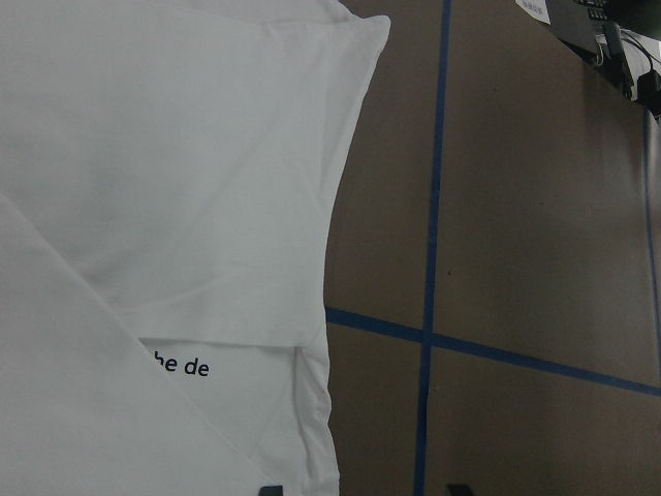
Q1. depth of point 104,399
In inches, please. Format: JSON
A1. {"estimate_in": 9.1}

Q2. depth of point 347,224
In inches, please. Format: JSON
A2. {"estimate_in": 13.5}

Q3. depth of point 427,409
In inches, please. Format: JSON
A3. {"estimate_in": 13.9}

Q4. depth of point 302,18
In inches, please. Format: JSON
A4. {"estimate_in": 14.0}

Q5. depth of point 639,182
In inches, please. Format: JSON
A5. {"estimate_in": 25.6}

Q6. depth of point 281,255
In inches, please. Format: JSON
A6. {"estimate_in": 11.8}

